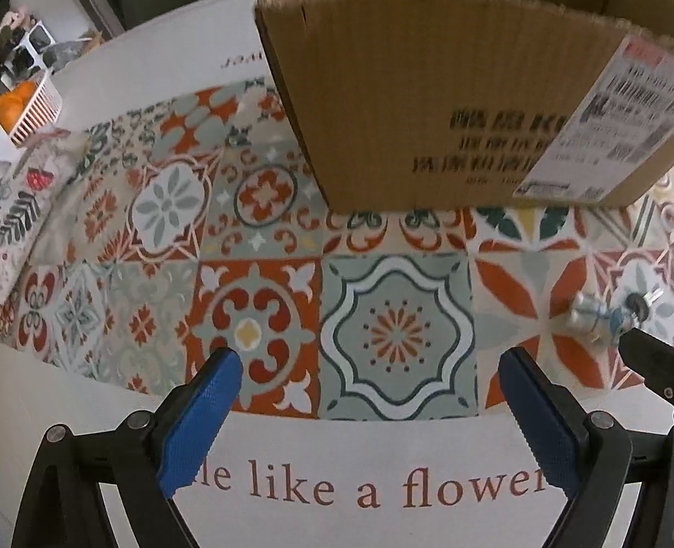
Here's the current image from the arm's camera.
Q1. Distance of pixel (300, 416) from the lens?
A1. It's 18.7 centimeters away.

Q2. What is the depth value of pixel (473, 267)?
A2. Its depth is about 19.7 centimeters.

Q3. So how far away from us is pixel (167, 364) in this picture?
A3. Pixel (167, 364) sits about 21.2 centimeters away.

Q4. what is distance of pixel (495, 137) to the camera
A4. Estimated at 13.5 centimeters.

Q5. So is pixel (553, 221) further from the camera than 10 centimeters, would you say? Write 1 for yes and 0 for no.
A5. 1

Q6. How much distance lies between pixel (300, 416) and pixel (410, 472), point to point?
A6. Around 7.2 centimeters, point to point.

